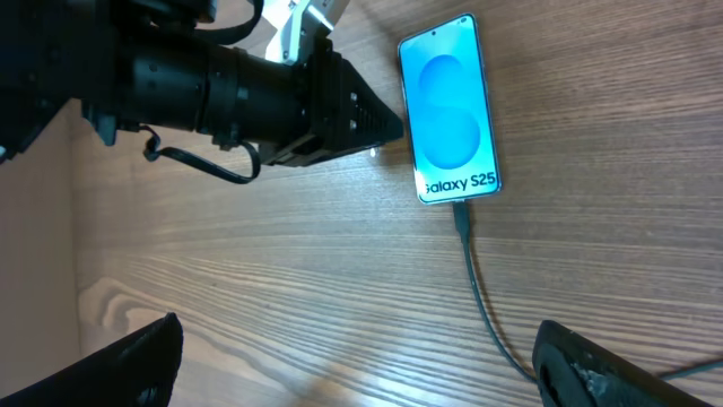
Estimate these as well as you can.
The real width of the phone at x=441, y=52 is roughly 6.9 centimeters.
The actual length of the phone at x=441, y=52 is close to 14.7 centimeters.
